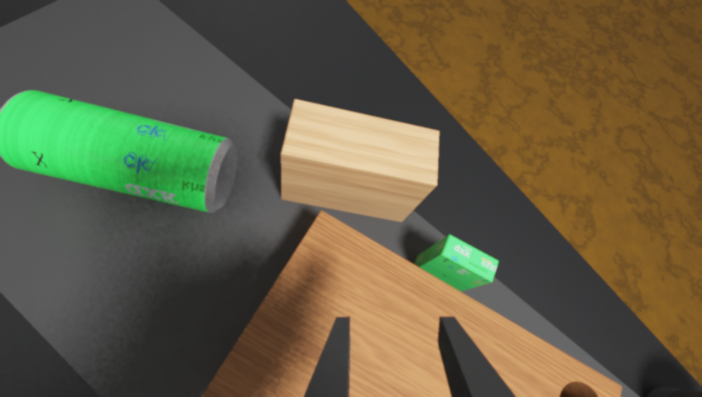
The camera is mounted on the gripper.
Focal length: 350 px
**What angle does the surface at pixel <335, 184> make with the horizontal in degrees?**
90°.

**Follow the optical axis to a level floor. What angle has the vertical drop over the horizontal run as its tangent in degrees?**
66°.

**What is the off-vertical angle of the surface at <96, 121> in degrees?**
79°.

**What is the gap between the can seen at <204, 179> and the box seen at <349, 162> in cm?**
4 cm.

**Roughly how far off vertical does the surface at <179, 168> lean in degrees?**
64°.

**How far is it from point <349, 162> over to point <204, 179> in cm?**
9 cm.

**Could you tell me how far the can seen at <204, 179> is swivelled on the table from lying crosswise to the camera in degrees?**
11°.

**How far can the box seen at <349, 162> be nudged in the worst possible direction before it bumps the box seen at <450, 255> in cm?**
3 cm.

